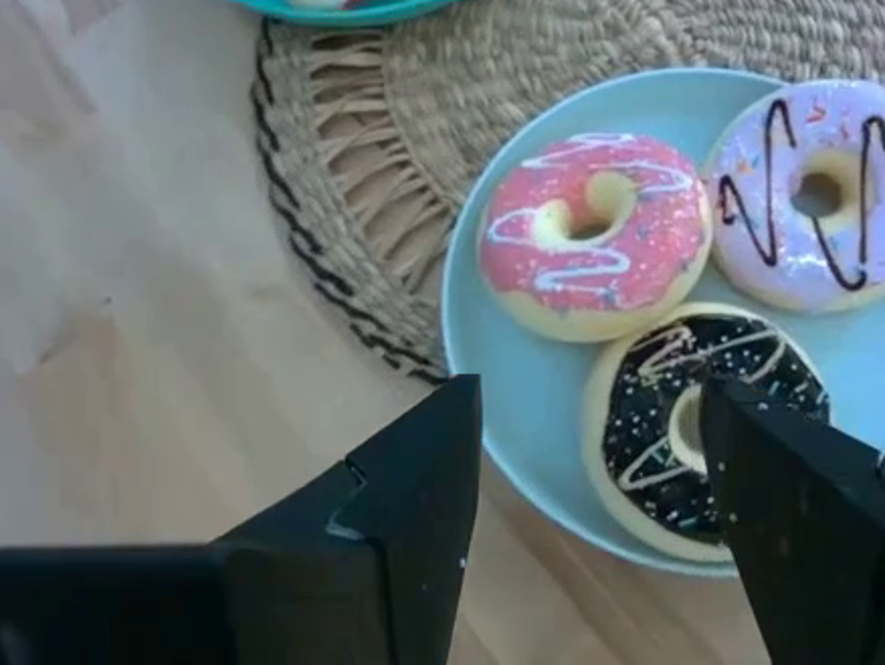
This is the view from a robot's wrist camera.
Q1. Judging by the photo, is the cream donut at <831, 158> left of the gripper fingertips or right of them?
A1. right

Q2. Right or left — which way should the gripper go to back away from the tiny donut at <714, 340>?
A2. left

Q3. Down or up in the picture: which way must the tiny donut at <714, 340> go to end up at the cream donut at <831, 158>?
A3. up

